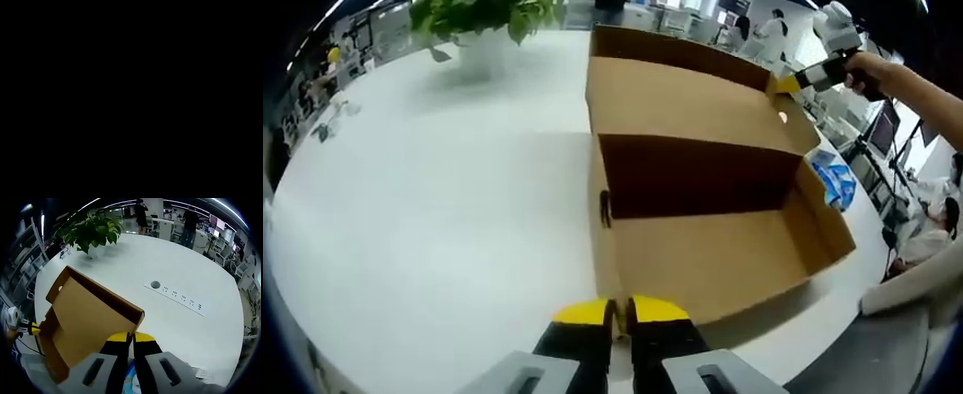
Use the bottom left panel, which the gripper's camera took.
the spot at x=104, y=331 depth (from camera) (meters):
0.146
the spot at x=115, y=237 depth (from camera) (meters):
0.414
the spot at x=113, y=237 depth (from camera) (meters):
0.410
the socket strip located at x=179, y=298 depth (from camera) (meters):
0.297
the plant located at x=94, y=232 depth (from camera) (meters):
0.351
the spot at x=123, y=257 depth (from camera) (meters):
0.488
